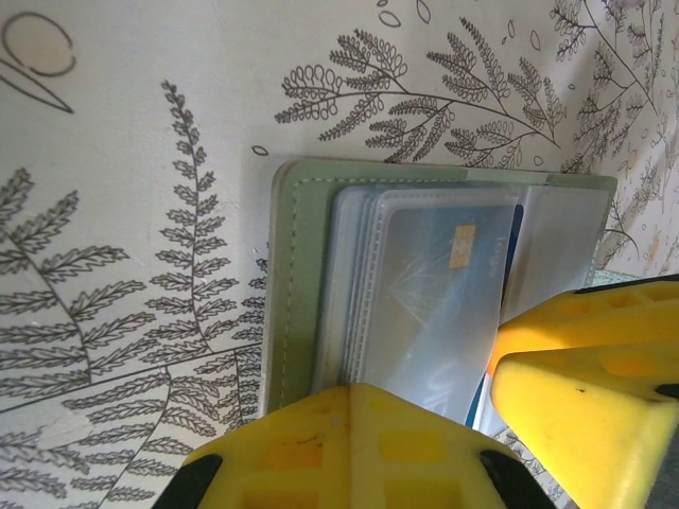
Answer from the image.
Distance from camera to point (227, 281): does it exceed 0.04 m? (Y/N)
Y.

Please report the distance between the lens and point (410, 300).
Approximately 0.096 m.

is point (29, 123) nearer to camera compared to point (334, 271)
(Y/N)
Y.

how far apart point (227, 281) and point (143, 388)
Approximately 0.024 m.

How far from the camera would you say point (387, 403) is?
Approximately 0.080 m.

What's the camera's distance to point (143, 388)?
Approximately 0.074 m.

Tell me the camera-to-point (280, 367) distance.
Approximately 0.084 m.

